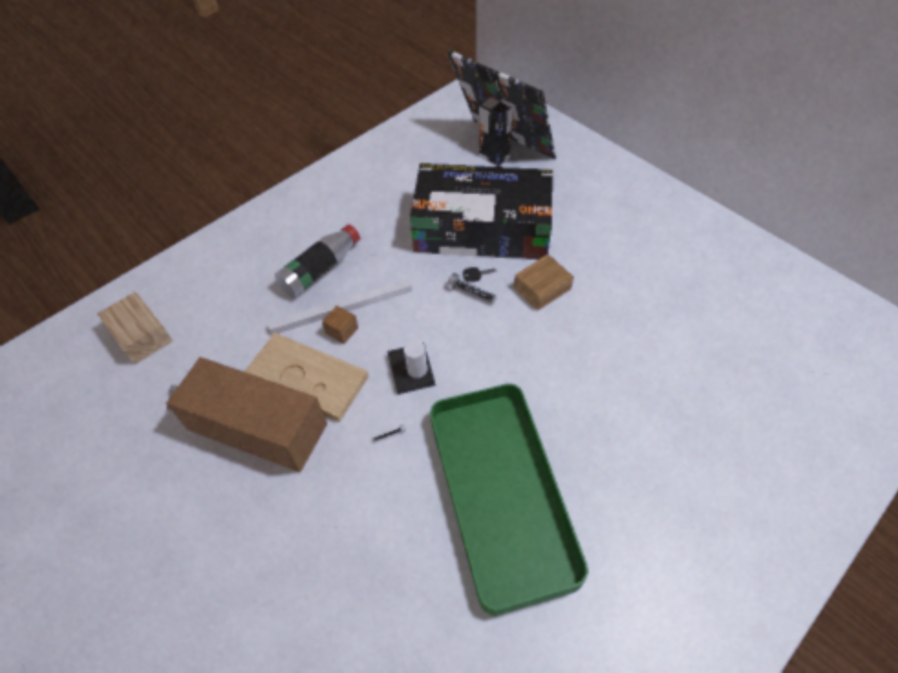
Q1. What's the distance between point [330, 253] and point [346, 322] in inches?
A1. 4.8

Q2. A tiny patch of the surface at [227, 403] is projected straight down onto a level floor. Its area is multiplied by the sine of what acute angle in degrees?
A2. 90

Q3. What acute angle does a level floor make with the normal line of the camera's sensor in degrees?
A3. 56

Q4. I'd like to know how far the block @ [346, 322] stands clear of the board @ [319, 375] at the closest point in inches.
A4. 1.1

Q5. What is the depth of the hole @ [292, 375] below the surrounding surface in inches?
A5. 0.2

